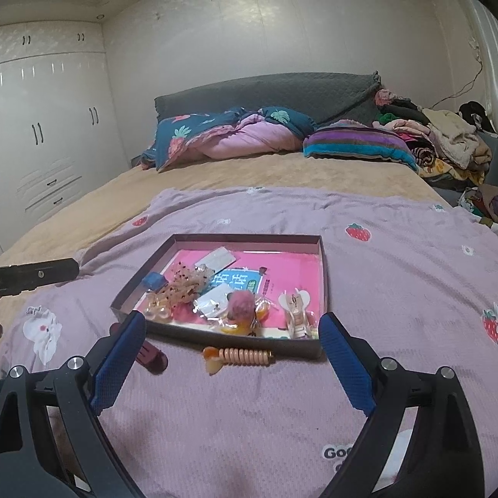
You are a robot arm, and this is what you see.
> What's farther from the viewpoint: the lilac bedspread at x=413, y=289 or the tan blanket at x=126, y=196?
The tan blanket.
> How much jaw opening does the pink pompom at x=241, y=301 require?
Approx. 3.3cm.
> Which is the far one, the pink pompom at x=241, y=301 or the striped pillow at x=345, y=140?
The striped pillow.
